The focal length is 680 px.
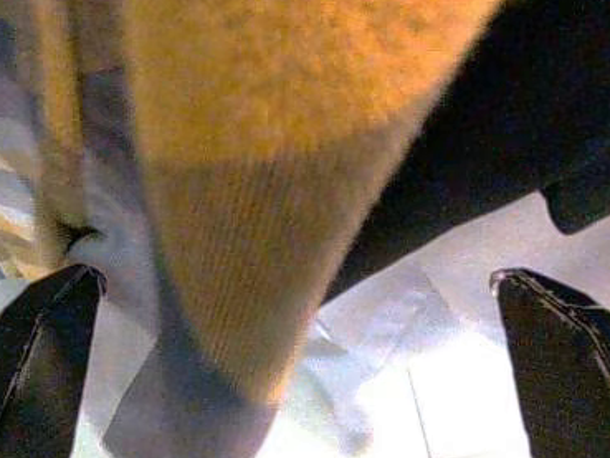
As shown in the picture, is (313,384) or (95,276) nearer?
(95,276)

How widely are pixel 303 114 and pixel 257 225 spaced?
1.5 cm

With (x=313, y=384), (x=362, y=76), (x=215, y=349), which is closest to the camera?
(x=362, y=76)

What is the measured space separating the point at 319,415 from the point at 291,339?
0.618 metres

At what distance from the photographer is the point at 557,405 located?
9.7 centimetres

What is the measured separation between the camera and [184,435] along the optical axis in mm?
122

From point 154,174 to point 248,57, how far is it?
2.0 cm

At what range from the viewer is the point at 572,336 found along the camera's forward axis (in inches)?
3.70

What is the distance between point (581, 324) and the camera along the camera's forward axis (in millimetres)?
93

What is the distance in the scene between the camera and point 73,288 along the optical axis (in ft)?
0.318

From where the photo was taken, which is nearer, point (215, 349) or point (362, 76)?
point (362, 76)

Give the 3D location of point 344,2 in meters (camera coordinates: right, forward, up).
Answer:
(0.004, 0.063, 0.021)

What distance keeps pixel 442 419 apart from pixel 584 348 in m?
0.675

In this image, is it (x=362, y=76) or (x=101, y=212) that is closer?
(x=362, y=76)

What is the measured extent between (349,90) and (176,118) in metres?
0.018

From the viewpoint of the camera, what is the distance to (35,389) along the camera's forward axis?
8.3cm

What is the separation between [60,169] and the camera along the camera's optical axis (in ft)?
0.347

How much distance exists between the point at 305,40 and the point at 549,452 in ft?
0.232

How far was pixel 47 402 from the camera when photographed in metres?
0.087

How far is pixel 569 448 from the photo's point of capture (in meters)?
0.093

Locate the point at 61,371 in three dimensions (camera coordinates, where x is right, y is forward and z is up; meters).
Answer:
(-0.035, 0.094, -0.020)

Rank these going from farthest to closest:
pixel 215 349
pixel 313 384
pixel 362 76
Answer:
pixel 313 384, pixel 215 349, pixel 362 76

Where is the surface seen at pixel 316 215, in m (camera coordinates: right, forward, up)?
(0.001, 0.078, 0.002)
